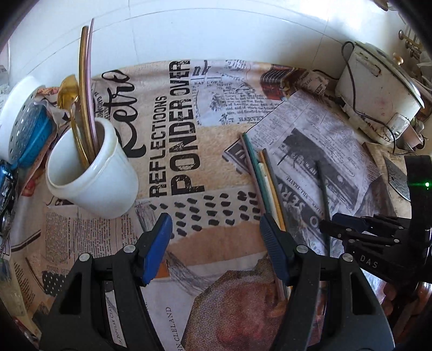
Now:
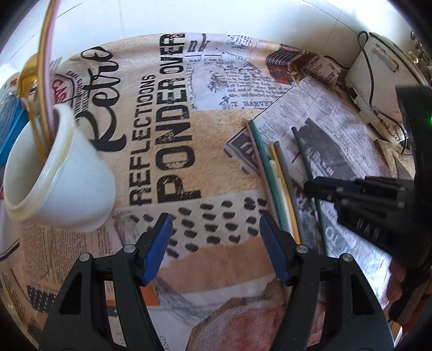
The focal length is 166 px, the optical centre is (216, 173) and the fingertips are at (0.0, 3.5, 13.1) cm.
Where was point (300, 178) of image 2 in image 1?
[284, 176]
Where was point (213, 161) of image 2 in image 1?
[213, 164]
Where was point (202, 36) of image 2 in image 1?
[204, 62]
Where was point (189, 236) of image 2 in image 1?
[195, 219]
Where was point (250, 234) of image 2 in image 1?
[243, 219]
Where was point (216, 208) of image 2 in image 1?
[216, 198]
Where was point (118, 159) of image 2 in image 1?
[139, 163]
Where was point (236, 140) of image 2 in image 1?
[232, 148]
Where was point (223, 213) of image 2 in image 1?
[221, 202]
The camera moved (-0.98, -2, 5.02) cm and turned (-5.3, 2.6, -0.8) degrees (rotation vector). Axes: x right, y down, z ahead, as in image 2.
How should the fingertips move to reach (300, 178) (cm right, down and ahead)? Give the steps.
In image 1: (284, 176)
Lens distortion: too large to triangulate
Depth ≈ 17.2 cm
Right of the camera ≈ 9.5 cm
Down from the camera ≈ 0.5 cm
From the fingertips = (right, down, depth) - fingertips = (9.5, 0.5, 17.2) - (0.0, 3.5, 13.1) = (9.5, -3.0, 4.1) cm
Between the fingers? no
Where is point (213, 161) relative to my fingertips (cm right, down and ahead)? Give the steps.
In image 1: (213, 164)
Lens distortion: small
Corrected for the turn = (213, 164) rotated by (5.3, -2.6, 0.8) degrees = (206, 148)
Shift in y = 148 - 161 = -13 px
Pixels from centre = 148 - 173 = -25 px
Depth = (focal length * move down - pixels from centre * move ahead) / shift = (166 * (-2) - (-25) * 5.02) / (-13) = (-332 - (-125.5)) / (-13) = -206.5 / (-13) = 15.9 cm
Right of the camera = (x - centre x) * depth / focal length = (213 - 216) * 15.9 / 166 = -0.3 cm
Down from the camera = (y - centre y) * depth / focal length = (161 - 173) * 15.9 / 166 = -1.1 cm
From the fingertips = (right, down, depth) - fingertips = (-0.3, -1.1, 15.9) - (0.0, 3.5, 13.1) = (-0.3, -4.6, 2.8) cm
Between the fingers? no
